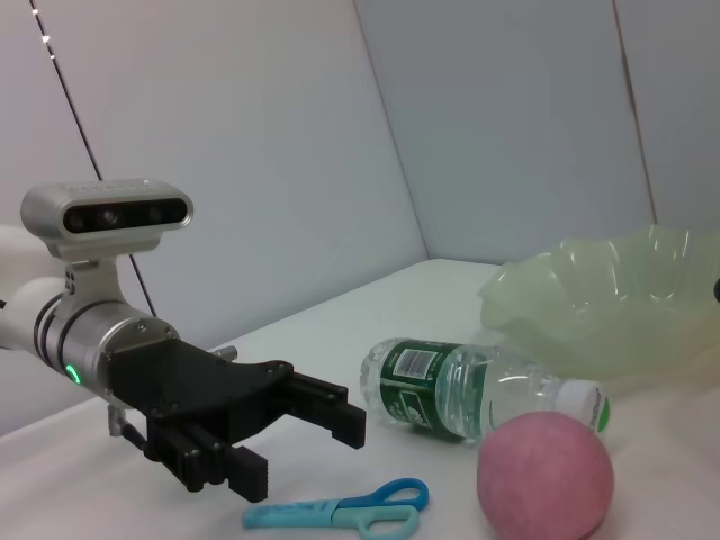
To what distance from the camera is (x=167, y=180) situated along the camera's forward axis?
83.4 cm

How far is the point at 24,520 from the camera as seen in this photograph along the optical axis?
52.4 centimetres

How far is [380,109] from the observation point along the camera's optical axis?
929 mm

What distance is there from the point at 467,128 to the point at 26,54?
0.497 metres

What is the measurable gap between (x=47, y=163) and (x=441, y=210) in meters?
0.480

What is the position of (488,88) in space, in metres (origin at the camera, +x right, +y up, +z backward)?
(0.130, 0.197, -0.734)

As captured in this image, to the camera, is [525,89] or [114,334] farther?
[525,89]

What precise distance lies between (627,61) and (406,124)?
1.188 feet

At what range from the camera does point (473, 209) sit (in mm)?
847

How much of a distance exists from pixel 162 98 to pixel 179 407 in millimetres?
574

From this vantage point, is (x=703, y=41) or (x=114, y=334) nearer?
(x=114, y=334)

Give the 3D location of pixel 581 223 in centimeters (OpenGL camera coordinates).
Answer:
(21.7, 4.9, -69.5)

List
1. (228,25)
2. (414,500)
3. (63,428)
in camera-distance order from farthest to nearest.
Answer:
(228,25), (63,428), (414,500)

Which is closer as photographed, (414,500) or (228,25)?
(414,500)

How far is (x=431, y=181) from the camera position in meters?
0.902

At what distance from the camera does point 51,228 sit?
0.358m

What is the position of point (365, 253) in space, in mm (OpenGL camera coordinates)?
(-3, 25, -950)

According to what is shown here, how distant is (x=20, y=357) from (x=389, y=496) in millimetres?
552

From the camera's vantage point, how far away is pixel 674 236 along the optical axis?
0.576 metres

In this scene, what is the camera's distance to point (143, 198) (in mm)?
380

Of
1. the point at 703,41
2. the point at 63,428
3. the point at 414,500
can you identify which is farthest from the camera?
the point at 63,428

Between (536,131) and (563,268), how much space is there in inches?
6.73

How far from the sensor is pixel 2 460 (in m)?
0.665
